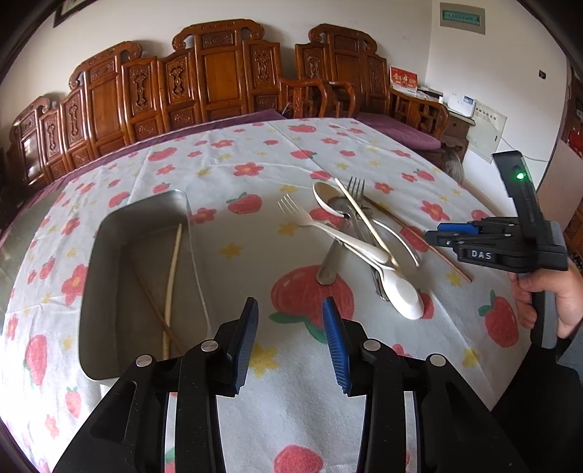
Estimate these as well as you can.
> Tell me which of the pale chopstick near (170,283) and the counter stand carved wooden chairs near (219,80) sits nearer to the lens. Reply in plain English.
When the pale chopstick near (170,283) and the counter stand carved wooden chairs near (219,80) are compared by distance to the camera, the closer is the pale chopstick.
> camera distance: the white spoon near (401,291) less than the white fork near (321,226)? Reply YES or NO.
YES
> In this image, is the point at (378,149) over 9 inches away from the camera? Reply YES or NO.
YES
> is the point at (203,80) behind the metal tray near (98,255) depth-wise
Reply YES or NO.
YES
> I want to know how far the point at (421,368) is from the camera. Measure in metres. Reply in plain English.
The z-distance from the camera to the point at (421,368) is 0.06 metres.
